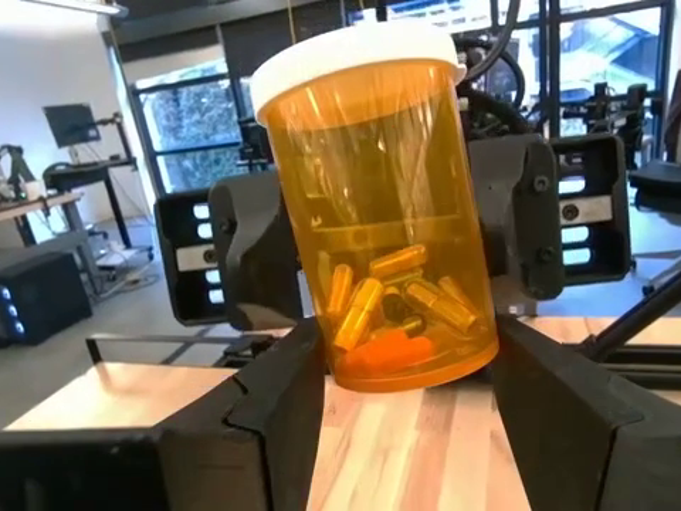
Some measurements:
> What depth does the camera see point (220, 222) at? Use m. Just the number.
0.17
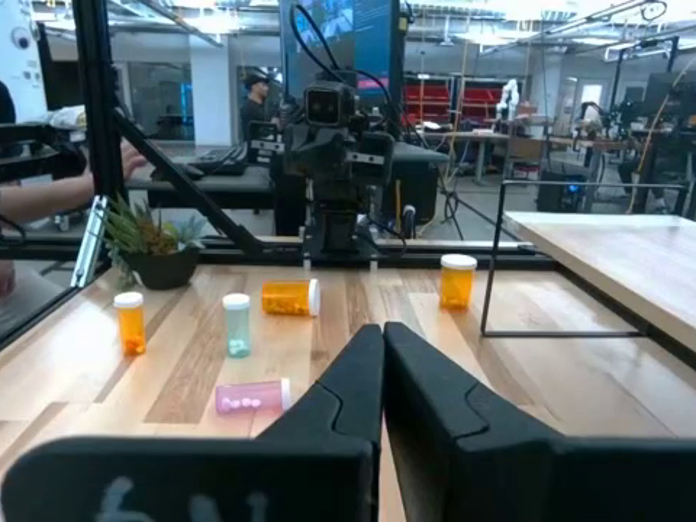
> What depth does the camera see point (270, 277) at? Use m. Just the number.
0.75
